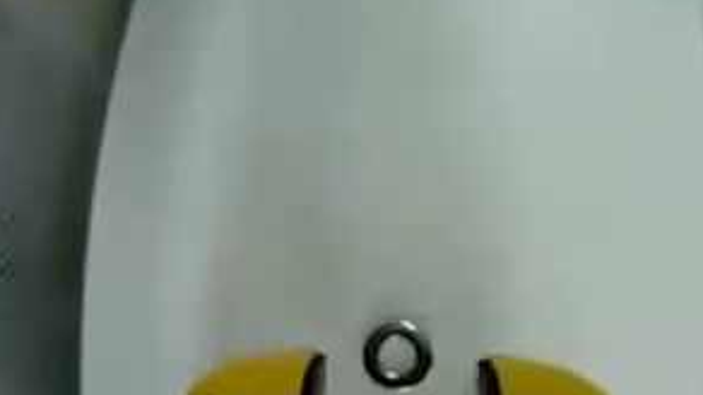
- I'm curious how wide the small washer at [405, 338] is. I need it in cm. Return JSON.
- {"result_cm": 1.9}
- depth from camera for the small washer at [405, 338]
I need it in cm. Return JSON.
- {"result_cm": 13.4}
